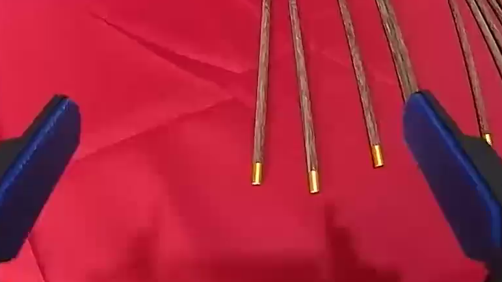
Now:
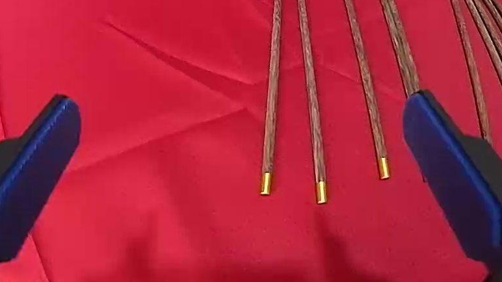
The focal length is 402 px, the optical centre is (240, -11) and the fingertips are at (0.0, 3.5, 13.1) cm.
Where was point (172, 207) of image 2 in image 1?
[166, 199]
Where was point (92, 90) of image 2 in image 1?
[84, 84]
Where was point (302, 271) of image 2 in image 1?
[303, 262]
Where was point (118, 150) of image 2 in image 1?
[109, 143]
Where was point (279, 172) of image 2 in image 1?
[271, 162]
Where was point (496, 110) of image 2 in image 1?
[492, 96]
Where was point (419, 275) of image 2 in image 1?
[419, 266]
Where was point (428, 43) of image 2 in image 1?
[421, 28]
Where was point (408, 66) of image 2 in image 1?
[400, 51]
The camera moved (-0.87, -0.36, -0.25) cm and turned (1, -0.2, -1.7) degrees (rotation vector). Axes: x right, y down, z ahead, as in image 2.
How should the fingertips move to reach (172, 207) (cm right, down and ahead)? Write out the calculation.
Match in image 1: (166, 199)
Lens distortion: too large to triangulate
Depth by eye ≈ 24.3 cm
Right of the camera ≈ -4.6 cm
Down from the camera ≈ 14.9 cm
From the fingertips = (right, down, depth) - fingertips = (-4.6, 14.9, 24.3) - (0.0, 3.5, 13.1) = (-4.6, 11.4, 11.2) cm
Is that point where the fingertips would close? no
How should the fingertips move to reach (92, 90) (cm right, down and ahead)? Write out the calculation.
Match in image 1: (84, 84)
Lens distortion: too large to triangulate
Depth by eye ≈ 30.7 cm
Right of the camera ≈ -12.1 cm
Down from the camera ≈ 8.3 cm
From the fingertips = (right, down, depth) - fingertips = (-12.1, 8.3, 30.7) - (0.0, 3.5, 13.1) = (-12.1, 4.8, 17.6) cm
Is that point where the fingertips would close? no
